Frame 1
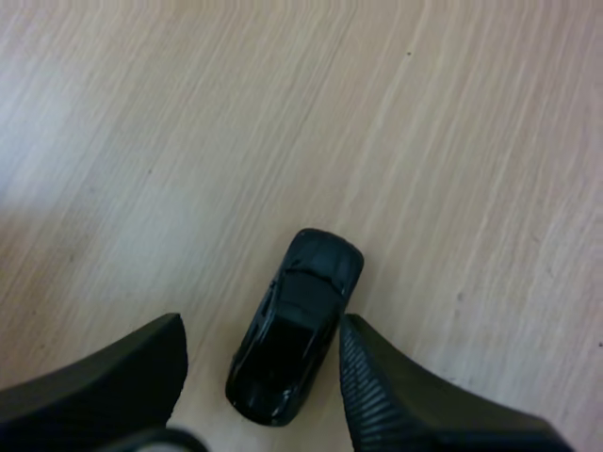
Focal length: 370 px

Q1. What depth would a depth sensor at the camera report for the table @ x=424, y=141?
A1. 14.8 cm

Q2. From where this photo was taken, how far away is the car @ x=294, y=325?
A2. 12.0 cm

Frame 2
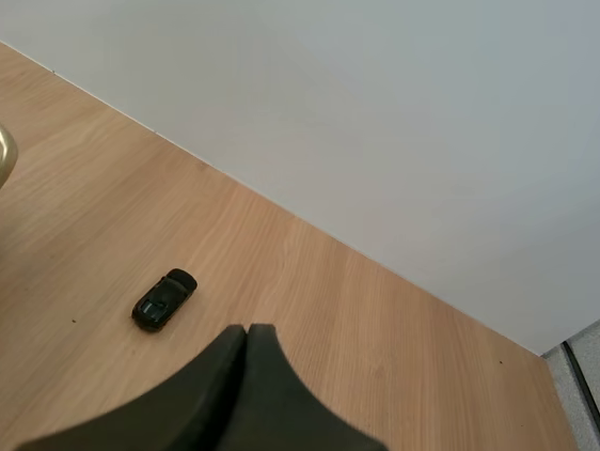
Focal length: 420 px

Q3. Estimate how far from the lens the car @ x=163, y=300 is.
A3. 32.8 cm

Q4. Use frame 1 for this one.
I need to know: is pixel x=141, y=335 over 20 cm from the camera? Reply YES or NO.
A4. NO

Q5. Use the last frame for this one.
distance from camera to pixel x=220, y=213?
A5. 46.6 cm

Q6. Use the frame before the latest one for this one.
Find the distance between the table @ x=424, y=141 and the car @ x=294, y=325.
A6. 9.0 cm

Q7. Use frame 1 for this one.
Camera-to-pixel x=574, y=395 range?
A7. 13.1 cm

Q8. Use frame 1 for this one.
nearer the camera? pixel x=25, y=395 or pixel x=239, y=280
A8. Pixel x=25, y=395

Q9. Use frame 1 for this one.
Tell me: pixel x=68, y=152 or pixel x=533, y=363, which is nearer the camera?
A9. Pixel x=533, y=363

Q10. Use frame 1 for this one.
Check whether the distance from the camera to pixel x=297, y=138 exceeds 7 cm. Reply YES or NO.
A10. YES

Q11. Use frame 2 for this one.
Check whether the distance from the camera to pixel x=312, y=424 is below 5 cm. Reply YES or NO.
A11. NO

